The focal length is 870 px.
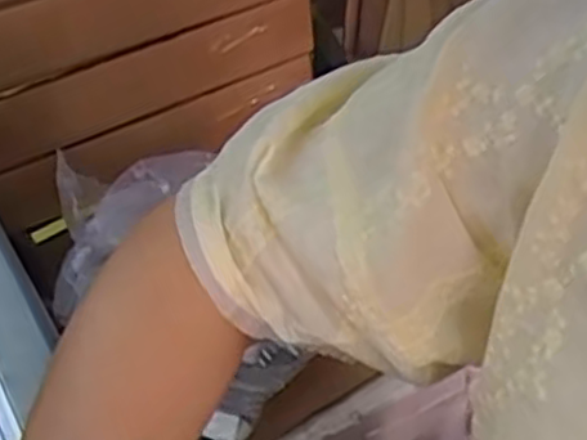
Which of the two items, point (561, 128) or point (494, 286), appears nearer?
point (561, 128)

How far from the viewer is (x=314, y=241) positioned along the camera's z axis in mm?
327

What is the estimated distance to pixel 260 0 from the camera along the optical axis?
32.27 inches

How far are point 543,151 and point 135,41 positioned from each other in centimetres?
56.1

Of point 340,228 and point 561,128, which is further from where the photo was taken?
point 340,228

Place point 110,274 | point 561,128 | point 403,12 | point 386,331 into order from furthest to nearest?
1. point 403,12
2. point 110,274
3. point 386,331
4. point 561,128

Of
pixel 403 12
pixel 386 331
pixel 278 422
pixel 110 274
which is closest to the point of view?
pixel 386 331

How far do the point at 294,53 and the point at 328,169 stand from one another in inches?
22.06

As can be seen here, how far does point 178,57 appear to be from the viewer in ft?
2.636

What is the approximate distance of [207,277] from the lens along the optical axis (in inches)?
14.24

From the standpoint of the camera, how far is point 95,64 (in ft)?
2.499

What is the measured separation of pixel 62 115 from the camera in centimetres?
76.9

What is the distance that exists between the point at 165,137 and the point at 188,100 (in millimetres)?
43

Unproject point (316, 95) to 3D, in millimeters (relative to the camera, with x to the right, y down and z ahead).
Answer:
(9, -53, 373)

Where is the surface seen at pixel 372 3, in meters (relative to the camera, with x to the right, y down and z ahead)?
(0.117, -0.325, 1.316)

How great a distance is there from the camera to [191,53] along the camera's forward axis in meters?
0.808

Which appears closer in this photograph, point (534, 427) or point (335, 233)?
point (534, 427)

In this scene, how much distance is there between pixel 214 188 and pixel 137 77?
44.2 cm

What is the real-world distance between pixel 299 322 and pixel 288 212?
0.049 meters

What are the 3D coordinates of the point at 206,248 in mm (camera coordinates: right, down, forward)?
(-37, 12, 364)

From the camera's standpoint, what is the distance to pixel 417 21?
52.71 inches

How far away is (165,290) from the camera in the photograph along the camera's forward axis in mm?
356

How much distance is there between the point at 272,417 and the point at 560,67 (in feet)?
1.506
